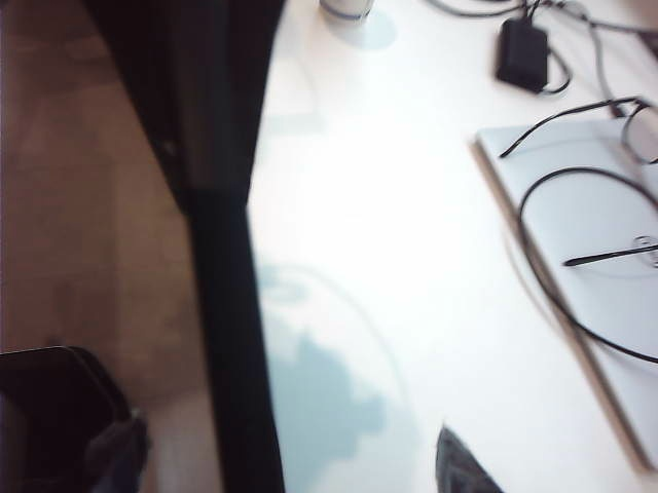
How far into the scene is the point at x=23, y=179, counting from the camera (inches)? No need to be exact. Write numbers in words.
Forty-eight inches.
How far into the scene is the point at x=49, y=419, counting from the camera (inches)? No need to be exact. Write numbers in words.
Thirty-five inches.
How far into the scene is the point at x=256, y=458, counting from the camera (inches)? No need to be exact. Write numbers in words.
Three inches.
How far into the scene is the point at x=9, y=57, counting from the camera (inches)? No need to be exact. Write numbers in words.
Fifty-five inches.
How far into the scene is the point at x=215, y=232, counting from the camera (inches)? No need to be exact. Write numbers in words.
Three inches.
How far into the scene is the point at x=624, y=366, counting from the camera (inches)? No need to be exact. Write numbers in words.
Thirteen inches.
